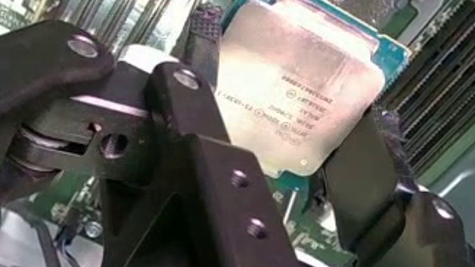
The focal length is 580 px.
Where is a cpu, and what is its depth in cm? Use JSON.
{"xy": [294, 90], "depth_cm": 14.6}
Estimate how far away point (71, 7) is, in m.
0.204
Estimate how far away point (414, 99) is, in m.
0.223
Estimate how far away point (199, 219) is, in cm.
7.8
